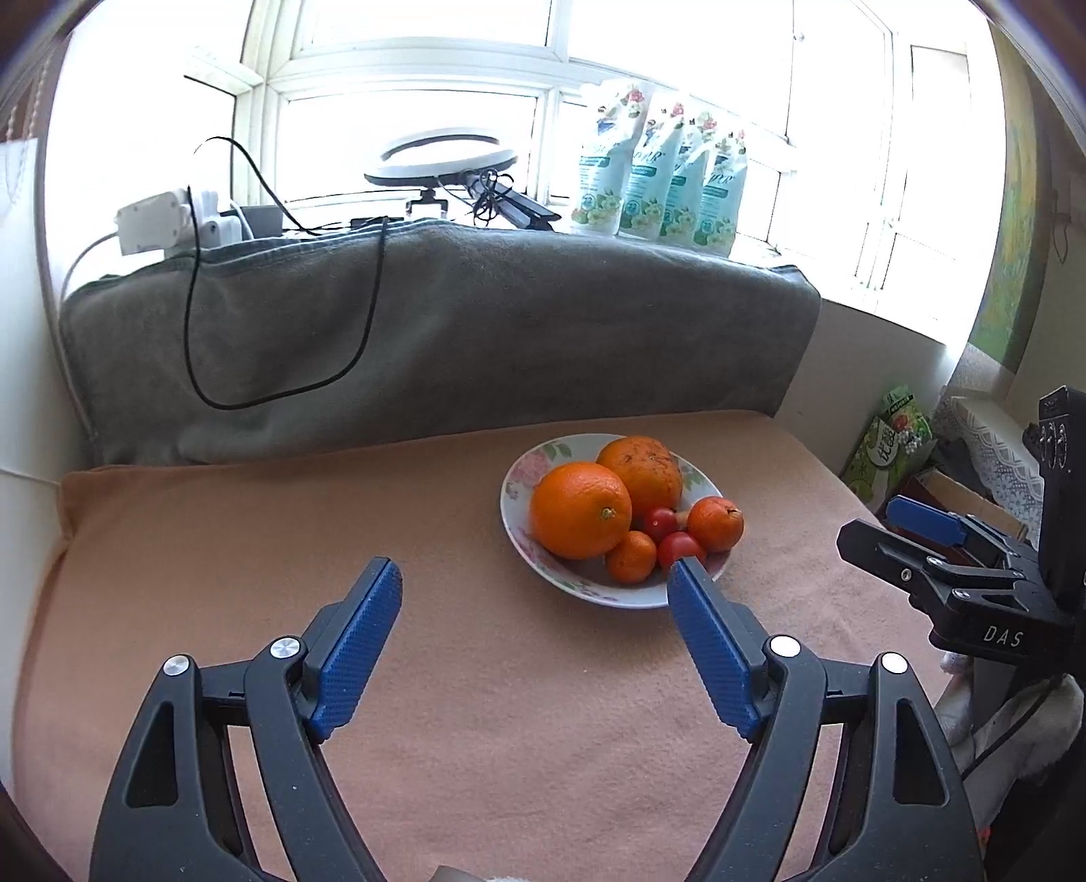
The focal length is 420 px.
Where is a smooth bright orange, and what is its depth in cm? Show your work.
Location: (578, 509)
Opposite edges: (529, 510), (630, 510)
Span in pixels = 630 - 529 = 101 px
Physical span: about 6.4 cm
Depth = focal length * physical span / span in pixels = 420 * 6.4 / 101 = 26.6 cm
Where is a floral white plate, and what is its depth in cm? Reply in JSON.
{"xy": [586, 580], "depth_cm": 26.4}
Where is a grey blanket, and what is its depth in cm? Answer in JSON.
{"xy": [495, 329], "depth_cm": 31.7}
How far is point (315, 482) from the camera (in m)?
0.323
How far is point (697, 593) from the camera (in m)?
0.095
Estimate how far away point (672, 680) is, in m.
0.218
